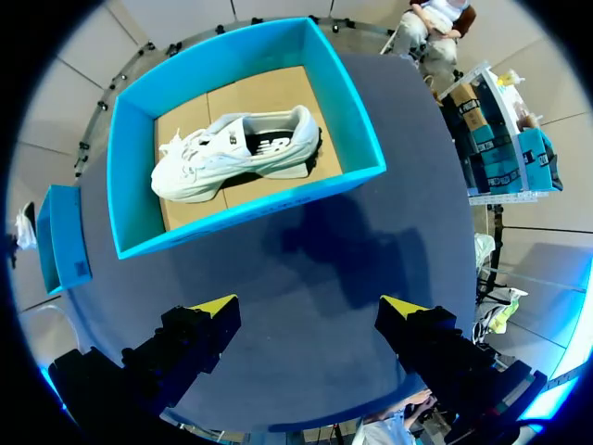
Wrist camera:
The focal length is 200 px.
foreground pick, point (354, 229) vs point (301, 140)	point (301, 140)
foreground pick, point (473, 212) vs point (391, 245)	point (391, 245)
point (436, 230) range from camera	35.6 cm
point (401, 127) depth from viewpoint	34.0 cm
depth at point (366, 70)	32.9 cm
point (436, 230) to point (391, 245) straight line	12.1 cm
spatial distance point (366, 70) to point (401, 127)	16.4 cm
